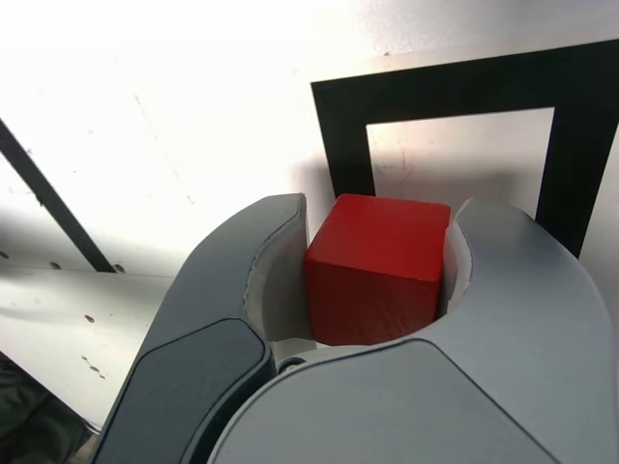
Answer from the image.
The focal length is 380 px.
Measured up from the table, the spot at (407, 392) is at 10.5 cm.
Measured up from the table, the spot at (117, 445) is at 12.2 cm.
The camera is 13.4 cm above the table.
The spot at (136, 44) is 0.0 cm above the table.
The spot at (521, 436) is 10.8 cm above the table.
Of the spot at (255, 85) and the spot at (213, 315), the spot at (255, 85) is lower.
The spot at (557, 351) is 9.2 cm above the table.
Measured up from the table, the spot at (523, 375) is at 9.8 cm.
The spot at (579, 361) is 9.4 cm above the table.
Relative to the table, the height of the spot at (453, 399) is 10.5 cm.
